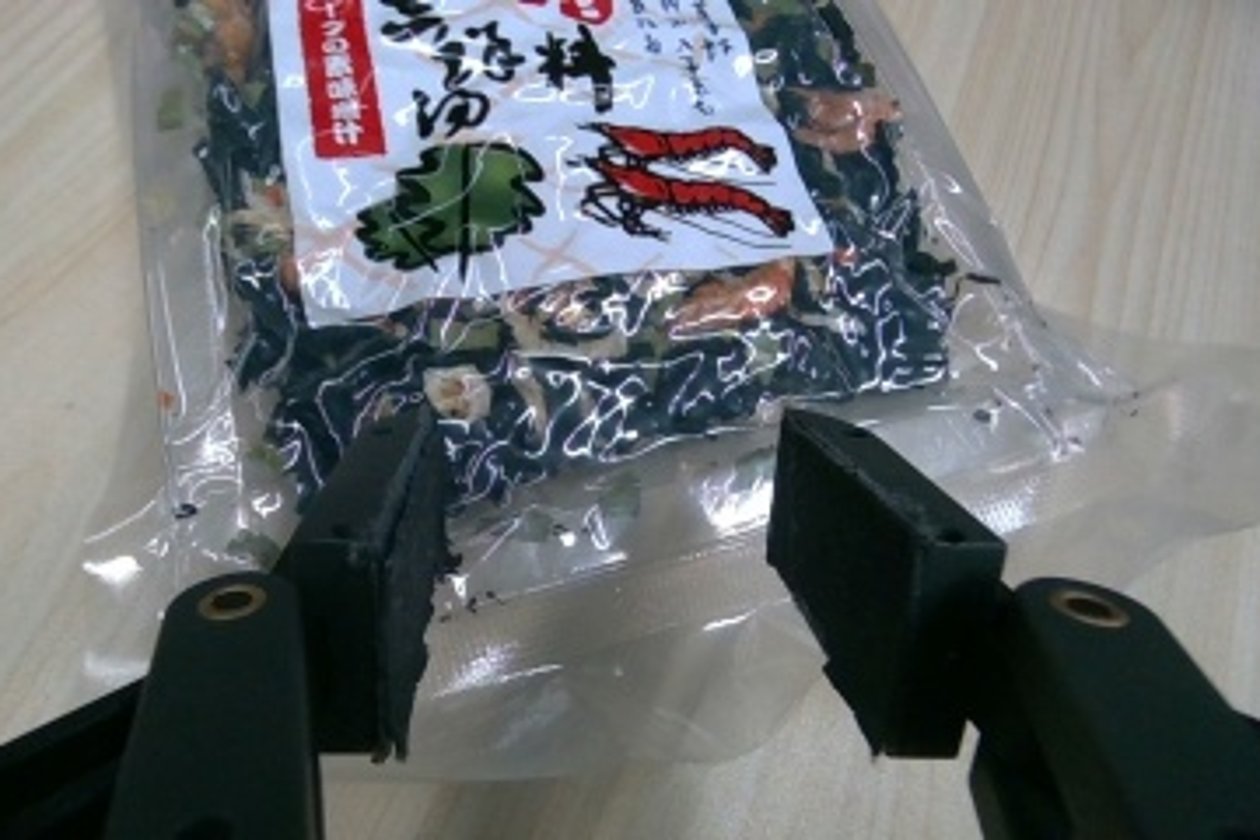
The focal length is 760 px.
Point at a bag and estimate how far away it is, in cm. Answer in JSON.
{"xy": [554, 211], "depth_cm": 14.5}
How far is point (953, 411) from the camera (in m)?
0.147
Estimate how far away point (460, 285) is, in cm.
13.8
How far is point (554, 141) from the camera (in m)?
0.152
